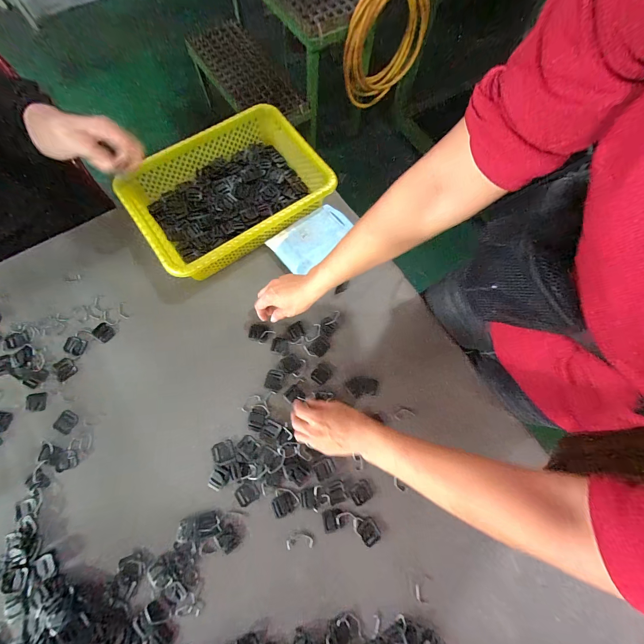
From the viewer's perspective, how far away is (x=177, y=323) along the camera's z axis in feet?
1.81

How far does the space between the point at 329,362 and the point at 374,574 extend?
335 millimetres

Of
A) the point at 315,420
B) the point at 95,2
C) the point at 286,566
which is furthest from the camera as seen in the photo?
the point at 95,2

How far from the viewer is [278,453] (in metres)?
0.48

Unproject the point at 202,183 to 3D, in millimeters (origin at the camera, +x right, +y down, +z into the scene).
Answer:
(-250, -289, 600)

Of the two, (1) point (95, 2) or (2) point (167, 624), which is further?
(1) point (95, 2)

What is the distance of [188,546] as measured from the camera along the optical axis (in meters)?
0.44

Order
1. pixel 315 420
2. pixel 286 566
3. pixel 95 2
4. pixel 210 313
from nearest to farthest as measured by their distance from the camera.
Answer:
1. pixel 315 420
2. pixel 286 566
3. pixel 210 313
4. pixel 95 2

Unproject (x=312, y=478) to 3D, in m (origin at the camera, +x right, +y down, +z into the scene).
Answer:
(-0.015, 0.260, 0.476)

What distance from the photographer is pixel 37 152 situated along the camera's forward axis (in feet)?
1.78

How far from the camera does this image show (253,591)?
0.43 metres

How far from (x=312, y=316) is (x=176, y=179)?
0.40m

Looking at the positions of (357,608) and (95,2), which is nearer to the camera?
(357,608)

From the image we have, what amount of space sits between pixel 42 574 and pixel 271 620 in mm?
345

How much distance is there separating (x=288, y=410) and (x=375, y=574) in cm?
28.2

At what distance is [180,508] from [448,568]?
1.426ft

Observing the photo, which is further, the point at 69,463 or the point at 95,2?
the point at 95,2

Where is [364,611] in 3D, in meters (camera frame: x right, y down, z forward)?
(0.064, 0.435, 0.430)

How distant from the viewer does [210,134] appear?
57.3 cm

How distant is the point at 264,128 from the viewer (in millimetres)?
624

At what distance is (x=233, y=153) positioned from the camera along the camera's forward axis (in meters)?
0.62

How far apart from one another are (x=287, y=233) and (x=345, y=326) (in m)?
0.22

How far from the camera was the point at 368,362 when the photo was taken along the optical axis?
21.45 inches
